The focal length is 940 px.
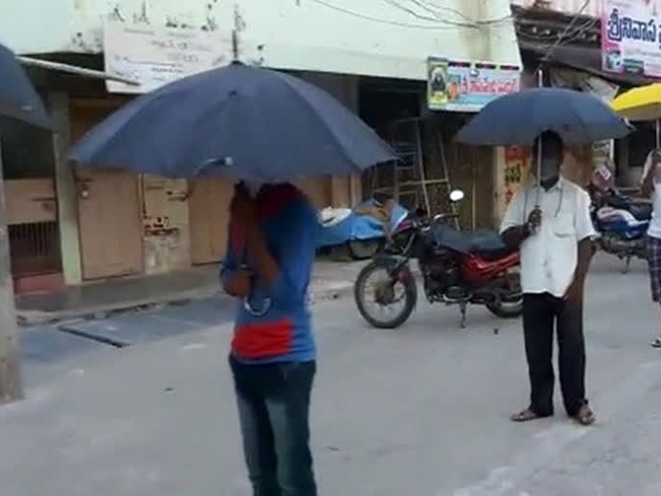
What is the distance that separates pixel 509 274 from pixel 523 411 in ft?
10.7

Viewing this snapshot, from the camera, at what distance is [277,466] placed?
3668 mm

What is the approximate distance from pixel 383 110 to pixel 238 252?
12.3 meters

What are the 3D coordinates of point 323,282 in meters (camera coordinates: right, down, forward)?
(-0.08, 0.42, 11.37)

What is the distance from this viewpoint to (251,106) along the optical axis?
317cm

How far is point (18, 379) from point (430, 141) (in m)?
10.4

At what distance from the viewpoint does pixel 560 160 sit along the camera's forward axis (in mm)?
5427

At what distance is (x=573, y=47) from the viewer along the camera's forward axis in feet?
53.4

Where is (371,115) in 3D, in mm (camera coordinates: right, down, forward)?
(670, -2175, 15467)

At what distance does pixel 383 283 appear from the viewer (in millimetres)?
8774

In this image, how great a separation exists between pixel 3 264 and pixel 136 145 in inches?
137

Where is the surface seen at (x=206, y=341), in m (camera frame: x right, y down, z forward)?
(-1.09, 0.82, 8.27)

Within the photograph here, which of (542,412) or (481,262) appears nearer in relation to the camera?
(542,412)

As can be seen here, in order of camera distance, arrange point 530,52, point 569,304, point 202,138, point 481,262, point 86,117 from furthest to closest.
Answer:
point 530,52 → point 86,117 → point 481,262 → point 569,304 → point 202,138

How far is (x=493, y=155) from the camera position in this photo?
15799mm

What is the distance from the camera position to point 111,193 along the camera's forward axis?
37.4 ft

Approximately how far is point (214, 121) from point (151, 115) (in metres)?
0.27

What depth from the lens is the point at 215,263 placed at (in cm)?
1301

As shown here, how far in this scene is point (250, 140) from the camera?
10.1 feet

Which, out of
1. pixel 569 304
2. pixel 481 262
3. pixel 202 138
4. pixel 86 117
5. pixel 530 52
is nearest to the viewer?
pixel 202 138

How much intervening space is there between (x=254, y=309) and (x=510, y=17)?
1227 cm

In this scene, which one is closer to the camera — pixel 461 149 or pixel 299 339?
pixel 299 339

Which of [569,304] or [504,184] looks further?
[504,184]
